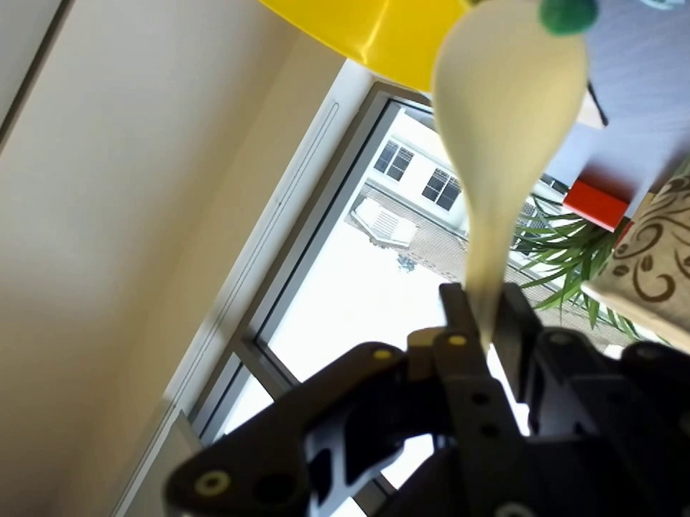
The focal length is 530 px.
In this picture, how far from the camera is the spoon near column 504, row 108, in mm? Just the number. 134
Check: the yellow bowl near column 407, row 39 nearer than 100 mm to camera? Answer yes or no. no
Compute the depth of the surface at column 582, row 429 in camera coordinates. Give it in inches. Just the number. 3.7
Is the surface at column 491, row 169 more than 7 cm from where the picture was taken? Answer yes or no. yes
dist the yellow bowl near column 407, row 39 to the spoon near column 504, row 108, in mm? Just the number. 156
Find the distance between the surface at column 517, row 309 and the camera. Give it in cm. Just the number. 14.3
